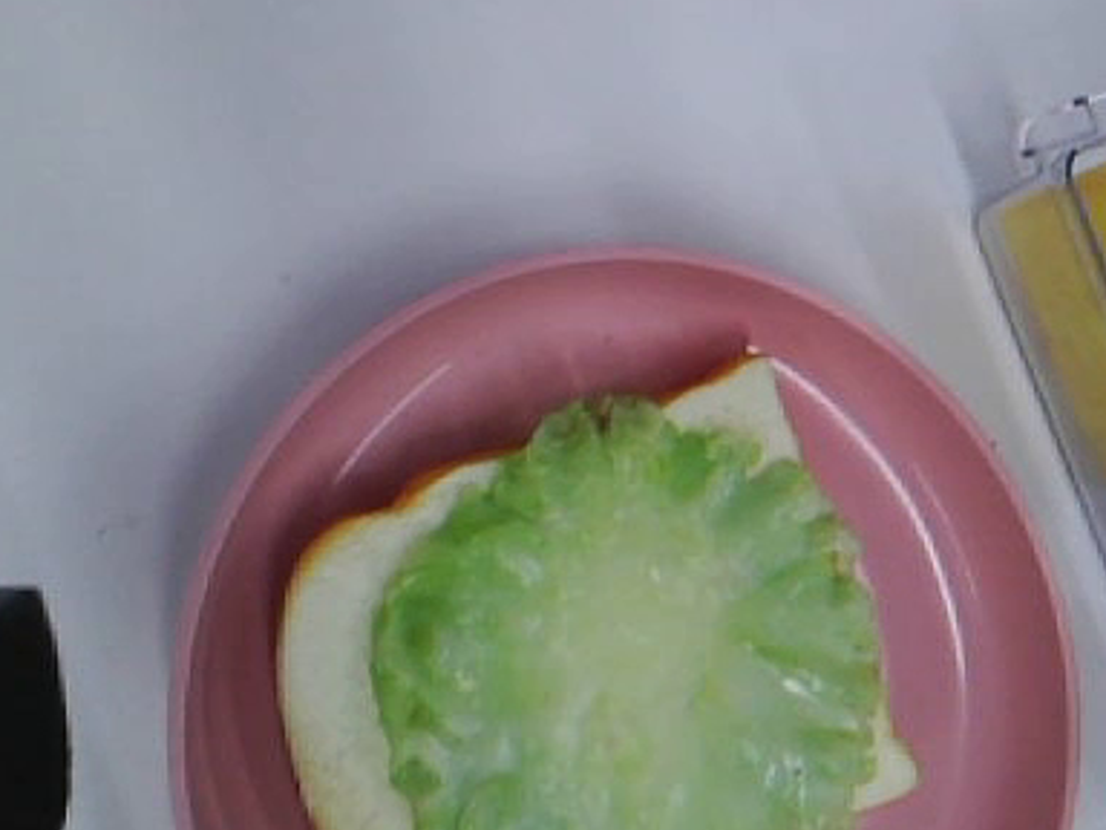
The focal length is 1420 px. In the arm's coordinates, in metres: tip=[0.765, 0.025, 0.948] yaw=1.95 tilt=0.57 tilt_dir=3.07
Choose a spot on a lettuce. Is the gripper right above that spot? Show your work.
Lettuce: pixel (629, 664)
Spot straight below the gripper: (343, 576)
Offset right in the image ≈ 0.062 m
Offset up in the image ≈ -0.019 m
Image right, in the arm's axes = (cos(yaw), sin(yaw)) = (cos(1.95), sin(1.95)) = (-0.370, 0.929)
Image up, in the arm's axes = (-sin(yaw), cos(yaw)) = (-0.929, -0.370)
Move = offset right × image right + offset up × image up = 0.062 × (-0.370, 0.929) + (-0.019) × (-0.929, -0.370) = (-0.005, 0.065) m
Target = tip + move = (0.765, 0.025) + (-0.005, 0.065) = (0.760, 0.090) m
Length of the move = √((-0.005)² + 0.065²) = 0.065 m
Lined up (within 0.02 m)? 0.065 ≥ 0.02, so no
